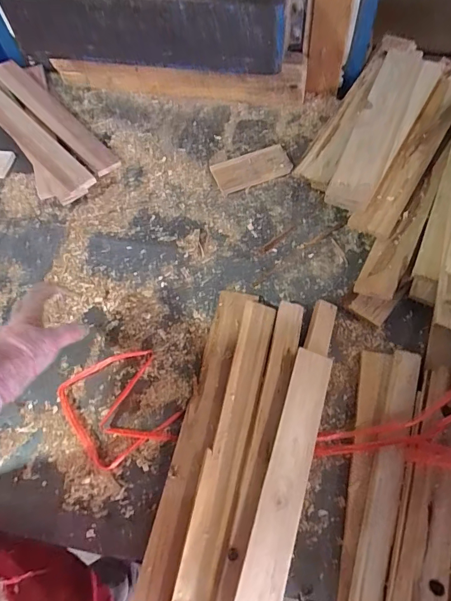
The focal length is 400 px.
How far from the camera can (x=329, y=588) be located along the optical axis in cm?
50.3

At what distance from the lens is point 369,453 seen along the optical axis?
0.561 metres

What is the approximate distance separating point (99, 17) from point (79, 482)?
0.798 metres

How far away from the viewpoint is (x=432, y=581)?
1.504 ft

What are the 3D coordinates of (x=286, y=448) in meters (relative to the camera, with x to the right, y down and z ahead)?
(0.087, 0.212, 0.552)

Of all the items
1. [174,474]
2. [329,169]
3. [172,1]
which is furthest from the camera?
[329,169]

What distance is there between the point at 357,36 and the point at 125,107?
54.5cm

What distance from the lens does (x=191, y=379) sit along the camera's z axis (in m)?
0.653

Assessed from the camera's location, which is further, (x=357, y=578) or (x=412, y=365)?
(x=412, y=365)

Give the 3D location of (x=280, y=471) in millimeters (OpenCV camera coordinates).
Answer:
(76, 239, 538)

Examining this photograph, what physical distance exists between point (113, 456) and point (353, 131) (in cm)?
75.5

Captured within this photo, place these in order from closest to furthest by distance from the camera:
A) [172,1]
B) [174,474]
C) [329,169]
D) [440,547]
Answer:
[440,547]
[174,474]
[172,1]
[329,169]

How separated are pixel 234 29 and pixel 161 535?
32.74 inches

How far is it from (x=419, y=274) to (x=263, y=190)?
0.354 meters

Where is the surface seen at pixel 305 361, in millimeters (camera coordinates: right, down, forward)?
(127, 98, 616)

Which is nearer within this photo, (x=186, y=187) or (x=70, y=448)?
(x=70, y=448)

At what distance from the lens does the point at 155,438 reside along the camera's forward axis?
0.615m

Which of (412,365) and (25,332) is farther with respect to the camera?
(412,365)

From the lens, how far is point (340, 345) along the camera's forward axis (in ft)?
2.183

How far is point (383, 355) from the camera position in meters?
0.635

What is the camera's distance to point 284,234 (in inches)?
30.44

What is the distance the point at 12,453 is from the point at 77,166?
563 millimetres

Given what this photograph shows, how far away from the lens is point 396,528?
1.653 ft
